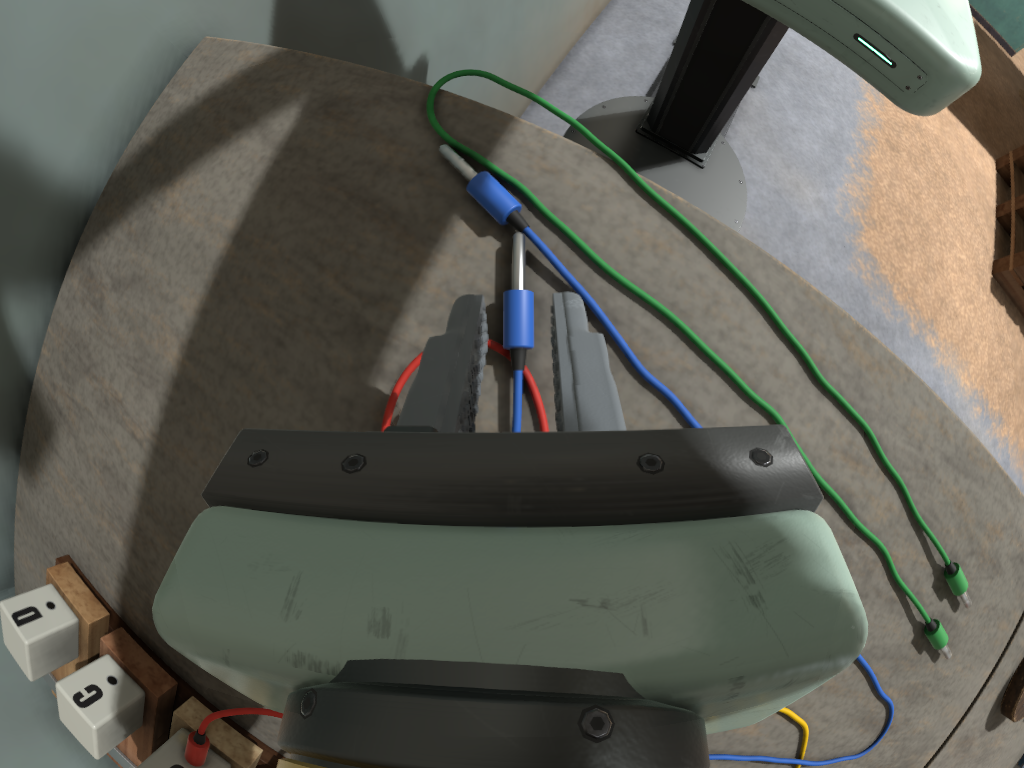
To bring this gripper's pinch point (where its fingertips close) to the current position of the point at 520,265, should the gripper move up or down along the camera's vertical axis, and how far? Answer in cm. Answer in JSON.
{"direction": "up", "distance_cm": 3.1}

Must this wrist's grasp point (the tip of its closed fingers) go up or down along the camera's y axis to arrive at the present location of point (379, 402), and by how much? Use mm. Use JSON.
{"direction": "down", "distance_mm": 33}

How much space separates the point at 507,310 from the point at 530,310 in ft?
0.034

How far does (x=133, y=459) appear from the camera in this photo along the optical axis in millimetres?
225

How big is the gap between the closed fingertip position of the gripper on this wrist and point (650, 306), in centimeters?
8.1

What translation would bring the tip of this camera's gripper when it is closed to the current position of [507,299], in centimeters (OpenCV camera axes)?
(-0.5, -1.4, 3.9)

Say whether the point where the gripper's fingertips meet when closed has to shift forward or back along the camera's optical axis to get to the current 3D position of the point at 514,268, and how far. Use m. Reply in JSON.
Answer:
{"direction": "forward", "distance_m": 0.042}

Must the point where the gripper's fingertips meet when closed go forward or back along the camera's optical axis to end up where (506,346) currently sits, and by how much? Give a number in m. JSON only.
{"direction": "forward", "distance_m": 0.039}

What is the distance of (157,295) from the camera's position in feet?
0.742

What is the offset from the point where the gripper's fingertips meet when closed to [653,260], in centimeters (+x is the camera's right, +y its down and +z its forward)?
(6.7, -3.7, 4.7)

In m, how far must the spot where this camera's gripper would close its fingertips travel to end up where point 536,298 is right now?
0.054

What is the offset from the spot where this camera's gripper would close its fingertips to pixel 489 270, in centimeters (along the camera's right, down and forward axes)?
(-1.4, -3.1, 5.2)

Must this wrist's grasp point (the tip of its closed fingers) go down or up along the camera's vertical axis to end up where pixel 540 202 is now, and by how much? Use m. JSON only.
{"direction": "up", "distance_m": 0.066}

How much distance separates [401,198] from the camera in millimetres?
218

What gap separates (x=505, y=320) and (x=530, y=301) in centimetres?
1.4

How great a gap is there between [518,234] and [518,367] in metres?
0.063

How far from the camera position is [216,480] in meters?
0.070

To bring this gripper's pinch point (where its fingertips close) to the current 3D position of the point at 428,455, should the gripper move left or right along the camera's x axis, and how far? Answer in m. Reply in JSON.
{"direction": "left", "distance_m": 0.017}

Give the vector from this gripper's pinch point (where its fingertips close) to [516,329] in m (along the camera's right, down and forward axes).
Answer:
(-0.001, 0.000, 0.036)

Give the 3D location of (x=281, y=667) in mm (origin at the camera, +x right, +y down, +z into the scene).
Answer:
(-30, 37, 45)
